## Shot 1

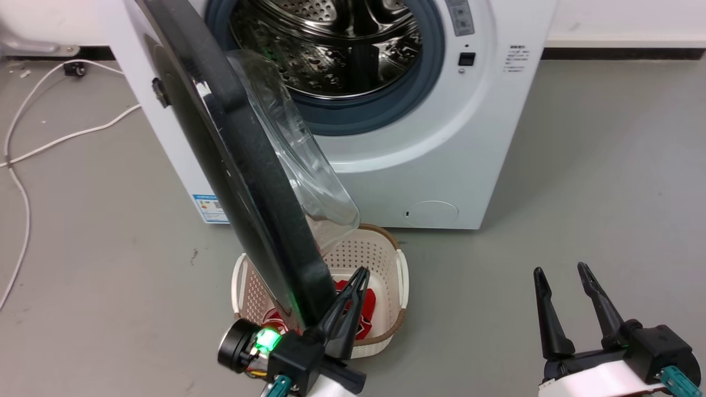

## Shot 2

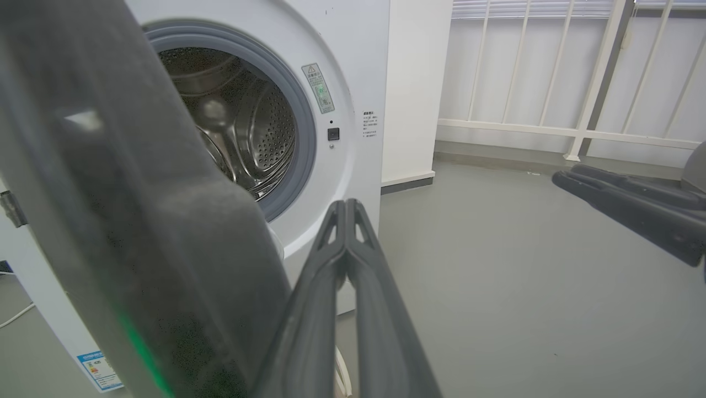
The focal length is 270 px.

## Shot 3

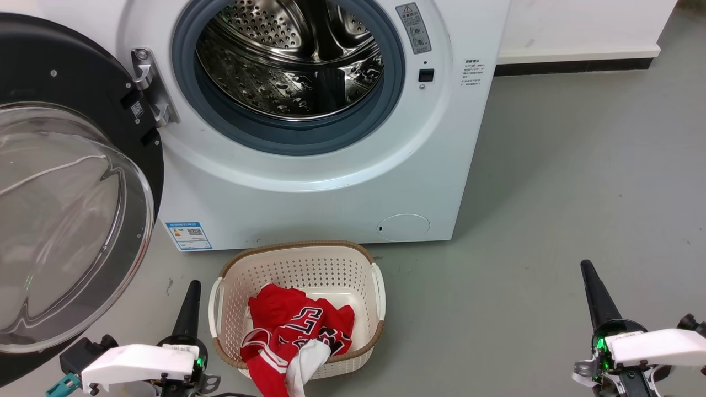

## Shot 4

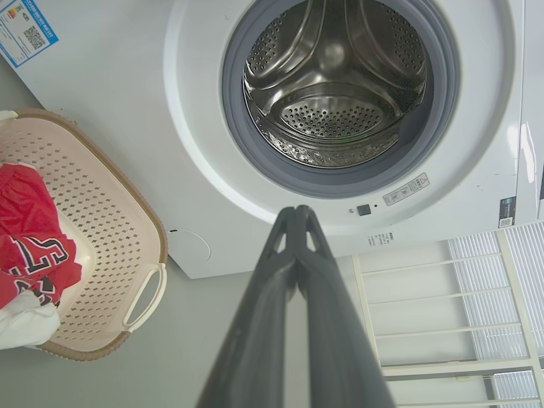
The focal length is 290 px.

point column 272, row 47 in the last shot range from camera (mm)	726
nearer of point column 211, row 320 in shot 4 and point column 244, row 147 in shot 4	point column 244, row 147 in shot 4
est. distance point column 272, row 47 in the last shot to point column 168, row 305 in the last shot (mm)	686
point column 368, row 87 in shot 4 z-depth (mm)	728
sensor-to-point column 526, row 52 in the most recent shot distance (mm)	317
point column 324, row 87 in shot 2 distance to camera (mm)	442
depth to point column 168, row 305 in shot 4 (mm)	701
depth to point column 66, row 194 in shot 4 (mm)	496
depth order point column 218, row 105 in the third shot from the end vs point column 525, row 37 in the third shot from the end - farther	point column 525, row 37 in the third shot from the end
